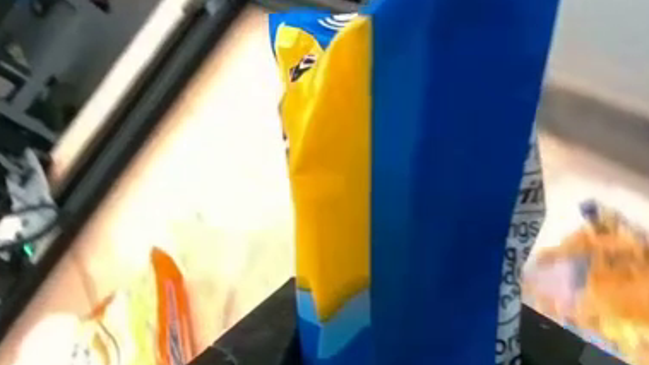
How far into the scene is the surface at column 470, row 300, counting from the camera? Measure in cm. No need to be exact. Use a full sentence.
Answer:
The surface at column 470, row 300 is at a depth of 7 centimetres.
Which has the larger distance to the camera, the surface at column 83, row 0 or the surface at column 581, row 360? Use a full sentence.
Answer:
Of the surface at column 83, row 0 and the surface at column 581, row 360, the camera is farther from the surface at column 83, row 0.
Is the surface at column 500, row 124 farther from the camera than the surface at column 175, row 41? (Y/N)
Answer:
N
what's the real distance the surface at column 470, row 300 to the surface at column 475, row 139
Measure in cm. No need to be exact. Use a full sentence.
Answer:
Measured in 3D, the distance from the surface at column 470, row 300 to the surface at column 475, row 139 is 2 centimetres.
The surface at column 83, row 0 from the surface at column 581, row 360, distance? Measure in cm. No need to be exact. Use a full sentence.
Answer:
distance from the surface at column 83, row 0 to the surface at column 581, row 360 is roughly 268 centimetres
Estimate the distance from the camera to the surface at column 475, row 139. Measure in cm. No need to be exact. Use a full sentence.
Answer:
The picture puts the surface at column 475, row 139 at a depth of 6 centimetres.
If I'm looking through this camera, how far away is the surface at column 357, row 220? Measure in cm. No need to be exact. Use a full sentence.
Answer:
The picture puts the surface at column 357, row 220 at a depth of 7 centimetres.
